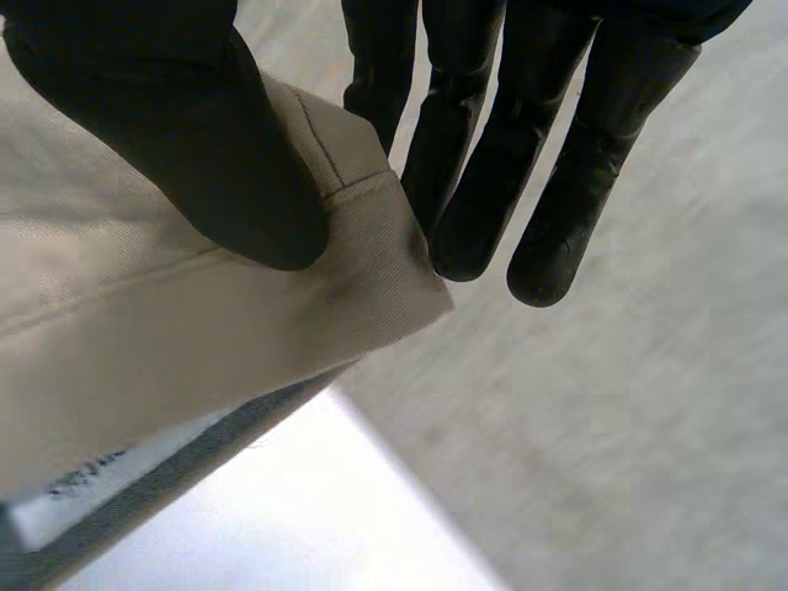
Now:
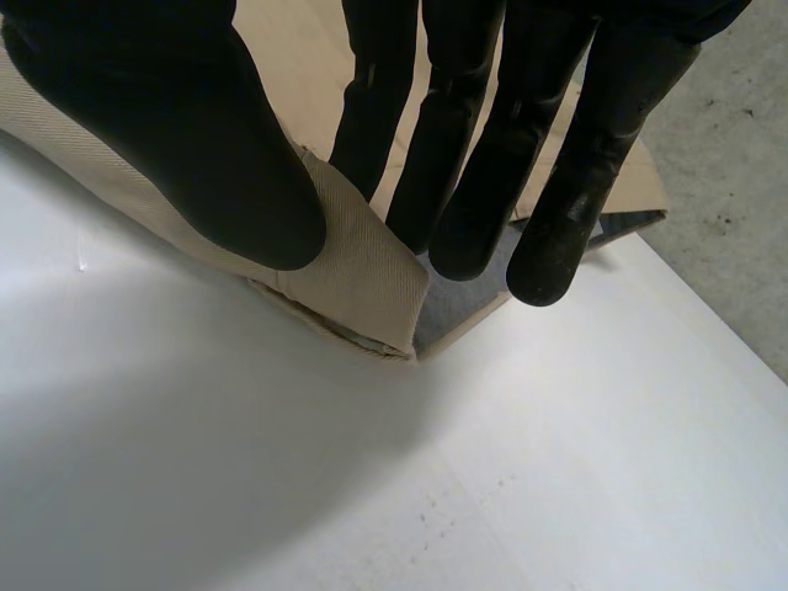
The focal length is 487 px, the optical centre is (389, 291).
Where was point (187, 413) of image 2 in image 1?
out of view
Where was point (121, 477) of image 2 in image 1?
out of view
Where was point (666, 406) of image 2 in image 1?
out of view
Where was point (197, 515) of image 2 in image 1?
out of view
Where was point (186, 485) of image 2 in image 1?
out of view
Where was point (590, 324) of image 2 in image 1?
out of view
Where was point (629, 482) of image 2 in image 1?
out of view
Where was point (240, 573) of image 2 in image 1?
out of view
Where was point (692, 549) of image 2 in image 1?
out of view
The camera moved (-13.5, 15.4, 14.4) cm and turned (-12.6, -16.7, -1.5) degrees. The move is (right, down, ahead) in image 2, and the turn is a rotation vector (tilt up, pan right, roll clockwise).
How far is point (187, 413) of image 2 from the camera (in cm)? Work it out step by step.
Same point in image 1: out of view, so can't triangulate
Depth by eye ~ 11.9 cm
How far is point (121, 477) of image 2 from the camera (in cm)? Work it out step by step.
Same point in image 1: out of view, so can't triangulate
Depth by eye ~ 10.3 cm
